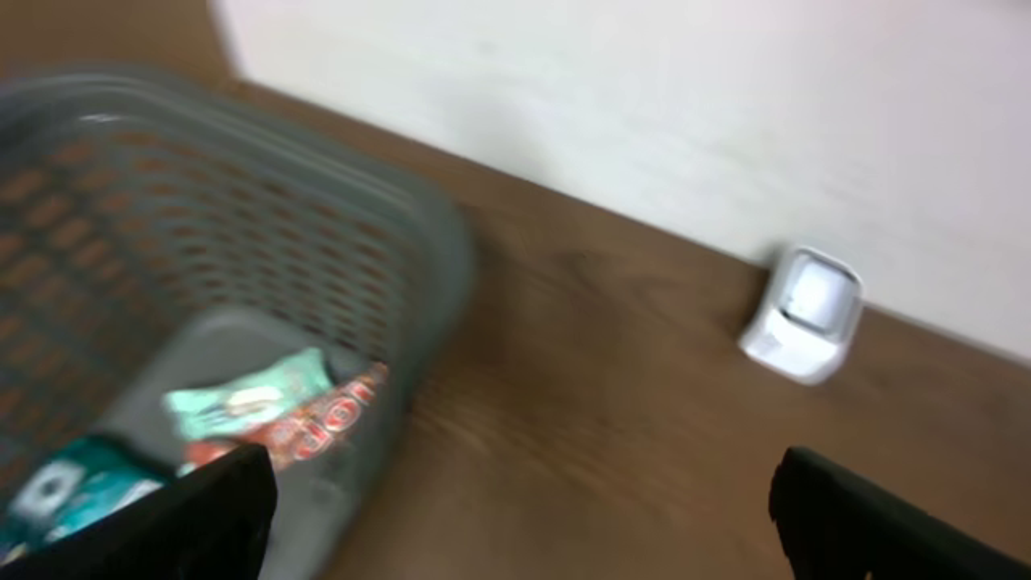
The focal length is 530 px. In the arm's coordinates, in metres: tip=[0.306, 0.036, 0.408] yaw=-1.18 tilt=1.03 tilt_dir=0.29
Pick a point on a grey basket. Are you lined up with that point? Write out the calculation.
Grey basket: at (430, 242)
Going straight down, the gripper lands: below the picture
Gap right in the picture ≈ -0.025 m
Gap up in the picture ≈ 0.165 m
Picture right, in the arm's axes = (cos(yaw), sin(yaw)) = (cos(-1.18), sin(-1.18)) = (0.381, -0.925)
Picture up, in the arm's axes = (-sin(yaw), cos(yaw)) = (0.925, 0.381)
Move = gap right × picture right + gap up × picture up = -0.025 × (0.381, -0.925) + 0.165 × (0.925, 0.381) = (0.143, 0.086) m
Goal = tip + move = (0.306, 0.036) + (0.143, 0.086) = (0.449, 0.122) m
Length of the move = √(0.143² + 0.086²) = 0.167 m
Lined up (within 0.02 m)? 0.167 ≥ 0.02, so no
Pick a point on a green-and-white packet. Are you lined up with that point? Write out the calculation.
Green-and-white packet: at (242, 401)
Going straight down, the gripper lands: below the picture
Gap right in the picture ≈ -0.178 m
Gap up in the picture ≈ 0.135 m
Picture right, in the arm's axes = (cos(yaw), sin(yaw)) = (cos(-1.18), sin(-1.18)) = (0.381, -0.925)
Picture up, in the arm's axes = (-sin(yaw), cos(yaw)) = (0.925, 0.381)
Move = gap right × picture right + gap up × picture up = -0.178 × (0.381, -0.925) + 0.135 × (0.925, 0.381) = (0.057, 0.216) m
Goal = tip + move = (0.306, 0.036) + (0.057, 0.216) = (0.363, 0.252) m
Length of the move = √(0.057² + 0.216²) = 0.223 m
Lined up (within 0.02 m)? 0.223 ≥ 0.02, so no
